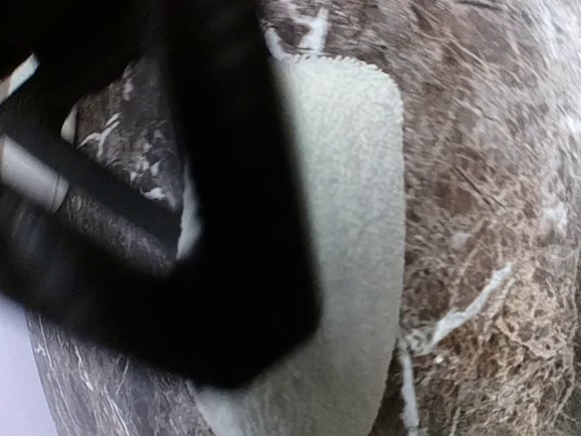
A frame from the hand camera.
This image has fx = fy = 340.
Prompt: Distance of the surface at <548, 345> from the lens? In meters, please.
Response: 0.074 m

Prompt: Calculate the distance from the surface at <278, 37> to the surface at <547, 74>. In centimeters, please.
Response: 9.7 cm

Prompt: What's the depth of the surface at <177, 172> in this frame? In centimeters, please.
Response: 15.6 cm

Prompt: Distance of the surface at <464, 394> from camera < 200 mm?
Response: yes

